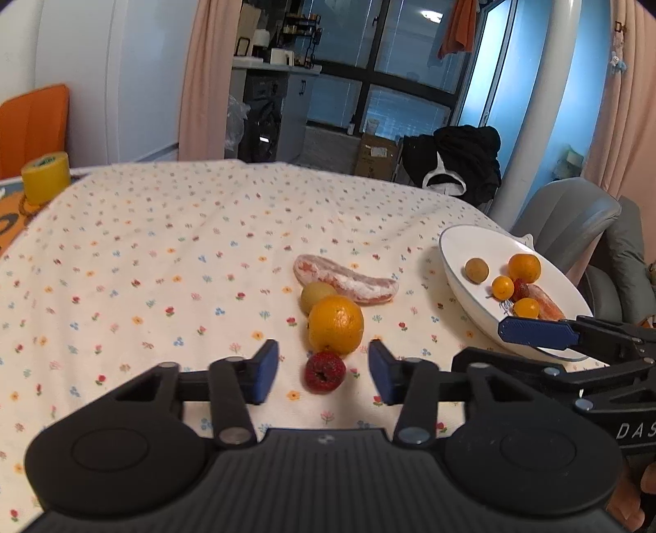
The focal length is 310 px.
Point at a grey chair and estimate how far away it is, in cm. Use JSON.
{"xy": [574, 213], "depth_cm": 81.3}
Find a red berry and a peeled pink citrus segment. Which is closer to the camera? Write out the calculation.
Red berry: at (325, 372), depth ≈ 16.7 cm
Peeled pink citrus segment: at (347, 282), depth ≈ 23.1 cm
Depths: 16.7 < 23.1
Answer: red berry
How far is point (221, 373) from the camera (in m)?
0.09
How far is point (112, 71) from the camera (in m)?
0.54
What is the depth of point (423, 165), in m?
1.10
